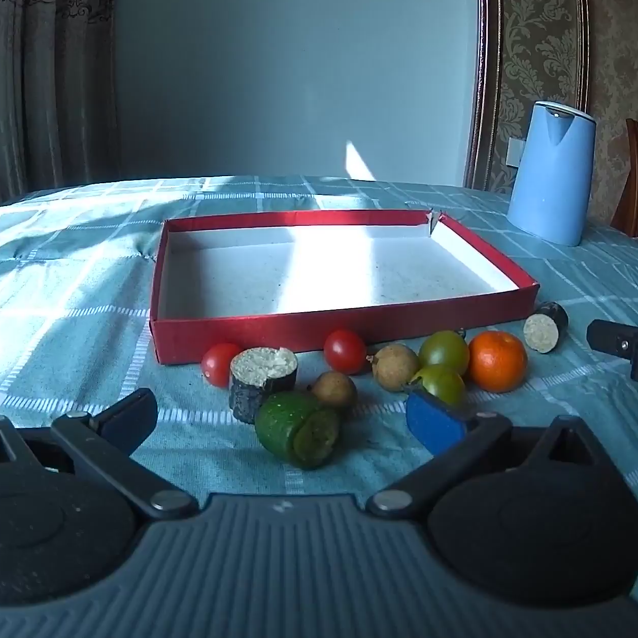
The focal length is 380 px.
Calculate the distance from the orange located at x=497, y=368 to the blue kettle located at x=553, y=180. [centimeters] The blue kettle located at x=553, y=180 lies at a distance from the orange located at x=497, y=368 of about 46.3 centimetres.
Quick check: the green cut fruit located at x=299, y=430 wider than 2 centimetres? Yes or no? yes
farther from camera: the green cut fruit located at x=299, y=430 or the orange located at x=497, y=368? Checking the green cut fruit located at x=299, y=430 against the orange located at x=497, y=368, the farther from the camera turns out to be the orange.
